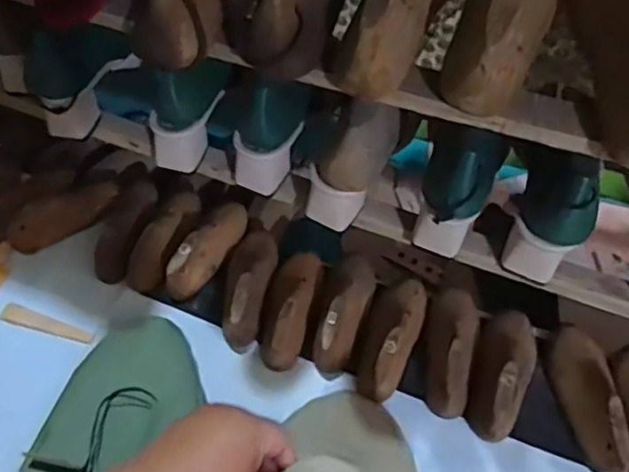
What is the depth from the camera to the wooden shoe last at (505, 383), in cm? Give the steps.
Edges: (517, 311), (484, 439)
Actual span across the view ≈ 13.0 cm
Span in pixels = sqrt((517 - 484)^2 + (439 - 311)^2) = 132 px
Focal length ≈ 610 px
Distance from the camera = focal length * actual span / span in pixels = 610 * 13.0 / 132 = 60.1 cm
